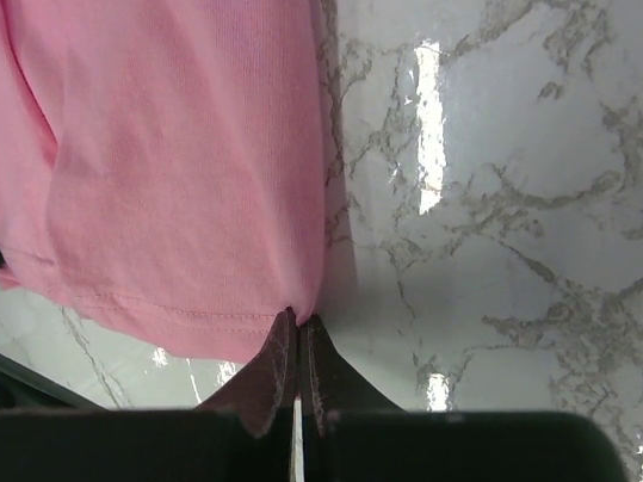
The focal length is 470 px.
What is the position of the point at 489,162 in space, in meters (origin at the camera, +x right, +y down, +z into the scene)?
(0.037, -0.017, 0.105)

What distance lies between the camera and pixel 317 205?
0.130 metres

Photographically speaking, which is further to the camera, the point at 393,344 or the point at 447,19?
the point at 393,344

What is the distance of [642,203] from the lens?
0.092 m

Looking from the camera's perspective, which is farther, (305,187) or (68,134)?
(68,134)

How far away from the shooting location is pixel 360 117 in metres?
0.117

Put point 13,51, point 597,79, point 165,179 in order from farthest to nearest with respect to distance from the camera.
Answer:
point 13,51 > point 165,179 > point 597,79

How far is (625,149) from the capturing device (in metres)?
0.090

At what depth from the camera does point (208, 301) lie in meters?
0.167

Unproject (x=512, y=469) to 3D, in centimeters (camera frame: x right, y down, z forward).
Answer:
(1.3, 1.6, 3.1)

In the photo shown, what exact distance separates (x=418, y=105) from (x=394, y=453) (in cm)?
9.1

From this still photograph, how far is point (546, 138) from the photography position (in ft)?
0.318

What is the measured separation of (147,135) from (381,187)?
0.083 meters

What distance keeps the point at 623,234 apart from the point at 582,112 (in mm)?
26

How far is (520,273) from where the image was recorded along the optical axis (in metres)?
0.109

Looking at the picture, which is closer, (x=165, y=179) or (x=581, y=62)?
(x=581, y=62)

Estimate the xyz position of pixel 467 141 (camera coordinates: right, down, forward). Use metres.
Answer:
(0.032, -0.022, 0.105)

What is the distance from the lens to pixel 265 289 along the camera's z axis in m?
0.150

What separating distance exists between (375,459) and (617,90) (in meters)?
0.087

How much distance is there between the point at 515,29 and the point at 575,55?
0.040ft

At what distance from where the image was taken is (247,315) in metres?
0.159

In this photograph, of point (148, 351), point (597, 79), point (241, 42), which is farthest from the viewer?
point (148, 351)

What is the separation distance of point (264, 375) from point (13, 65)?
0.174 m
